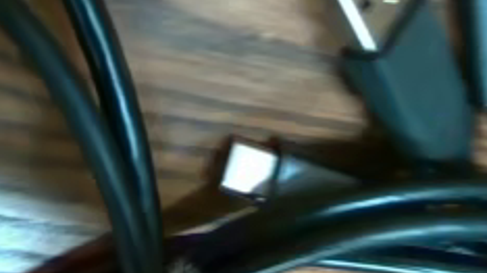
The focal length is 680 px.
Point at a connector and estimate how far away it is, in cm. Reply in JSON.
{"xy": [400, 65], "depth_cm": 9.8}
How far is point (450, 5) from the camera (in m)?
0.102
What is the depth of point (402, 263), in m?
0.110
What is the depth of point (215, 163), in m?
0.104
